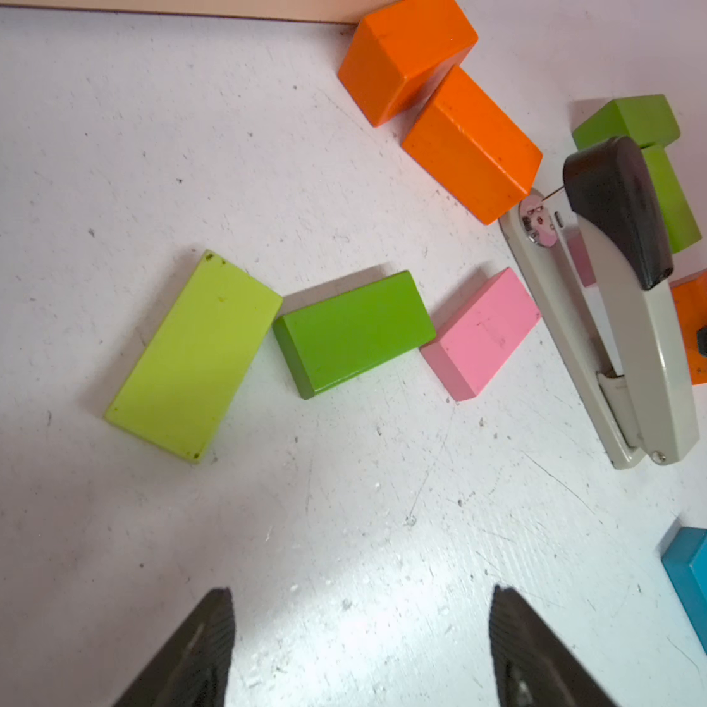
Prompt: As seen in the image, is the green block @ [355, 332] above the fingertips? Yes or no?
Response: Yes.

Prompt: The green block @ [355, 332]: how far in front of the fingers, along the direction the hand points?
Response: About 8.6cm, forward only.

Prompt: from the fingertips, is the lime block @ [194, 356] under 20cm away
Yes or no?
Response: Yes

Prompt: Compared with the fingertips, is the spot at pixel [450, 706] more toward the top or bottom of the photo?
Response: The spot at pixel [450, 706] is closer to the bottom edge than the fingertips.

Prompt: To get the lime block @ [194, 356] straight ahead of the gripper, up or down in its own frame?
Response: It's up.

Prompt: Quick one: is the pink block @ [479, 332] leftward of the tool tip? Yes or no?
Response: No

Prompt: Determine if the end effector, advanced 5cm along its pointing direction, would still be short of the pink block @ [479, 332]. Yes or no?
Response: Yes

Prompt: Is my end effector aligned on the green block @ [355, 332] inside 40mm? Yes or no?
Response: Yes

